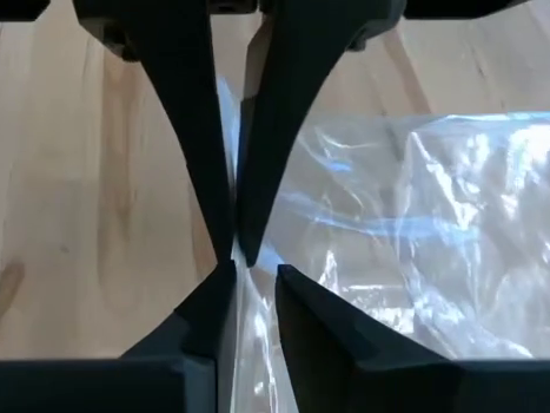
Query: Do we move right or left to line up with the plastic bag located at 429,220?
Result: right
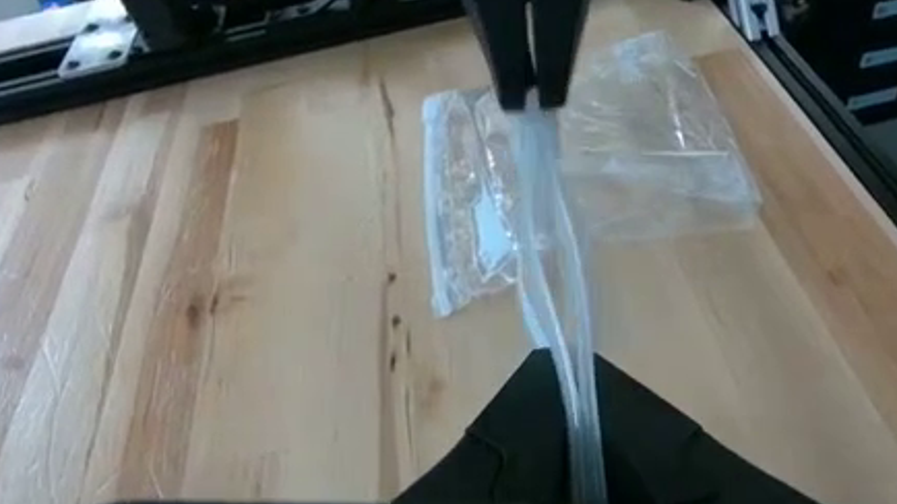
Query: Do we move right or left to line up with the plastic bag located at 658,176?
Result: right
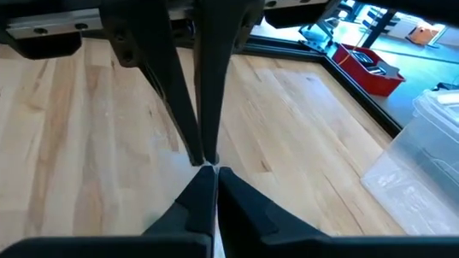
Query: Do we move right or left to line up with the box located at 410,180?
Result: right
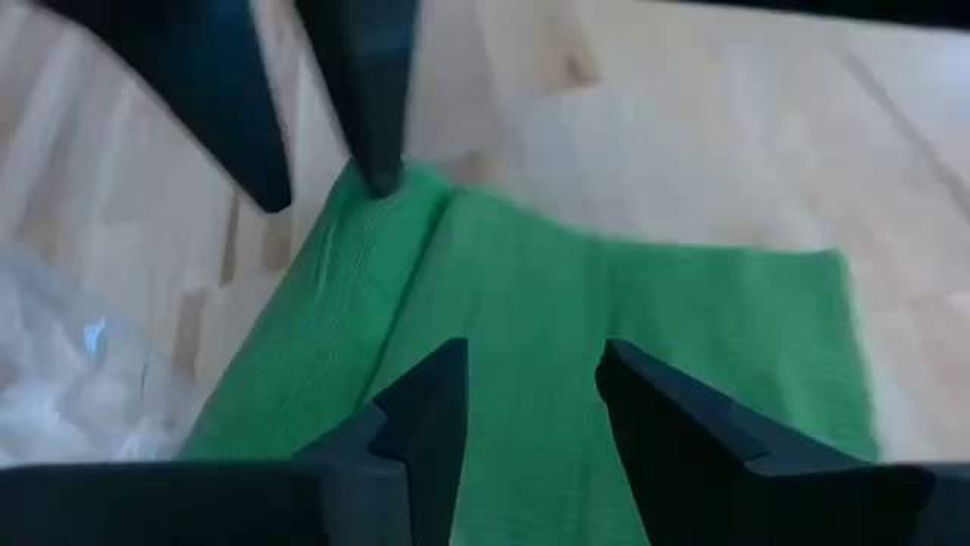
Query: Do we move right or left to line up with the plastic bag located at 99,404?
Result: left
